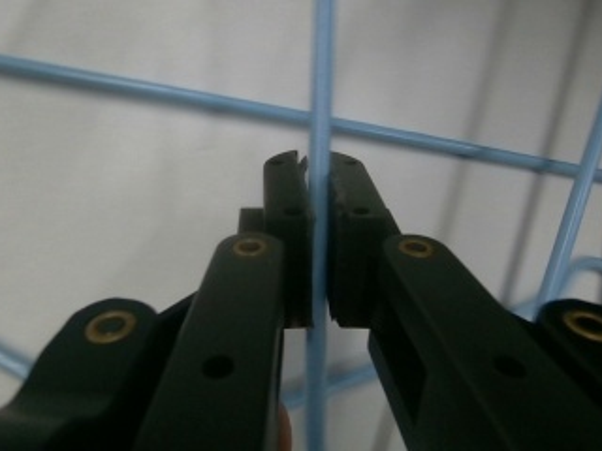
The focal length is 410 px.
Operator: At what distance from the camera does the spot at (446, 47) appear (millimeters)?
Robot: 162 millimeters
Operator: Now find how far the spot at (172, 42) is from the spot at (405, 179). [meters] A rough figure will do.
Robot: 0.09 meters
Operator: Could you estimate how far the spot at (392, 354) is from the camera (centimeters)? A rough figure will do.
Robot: 8 centimeters
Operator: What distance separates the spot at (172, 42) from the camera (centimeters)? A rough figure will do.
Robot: 14 centimeters
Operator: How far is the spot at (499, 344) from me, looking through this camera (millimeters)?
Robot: 56 millimeters
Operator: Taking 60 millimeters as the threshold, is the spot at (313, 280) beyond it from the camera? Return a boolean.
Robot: true
